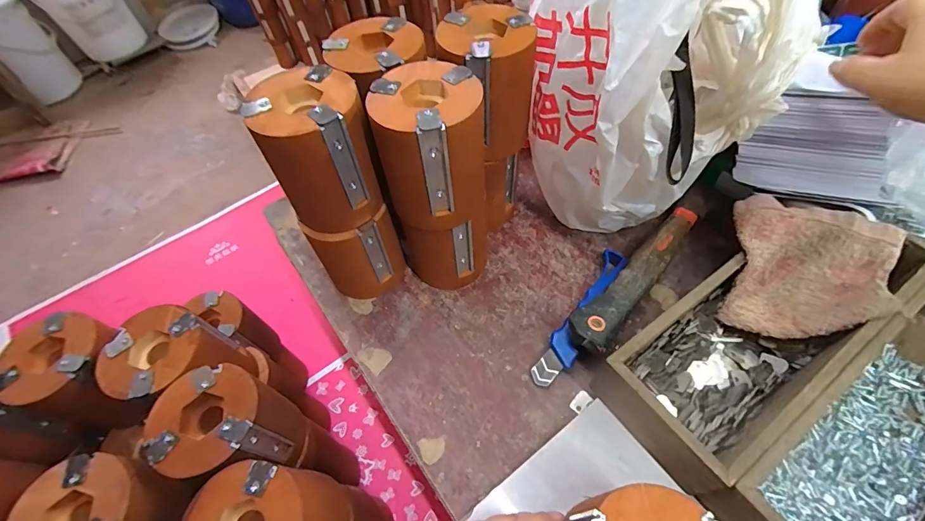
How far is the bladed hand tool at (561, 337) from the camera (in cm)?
38.5
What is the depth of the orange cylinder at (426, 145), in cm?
32.0
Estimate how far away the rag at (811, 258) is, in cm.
33.8
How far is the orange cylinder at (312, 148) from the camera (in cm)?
31.7
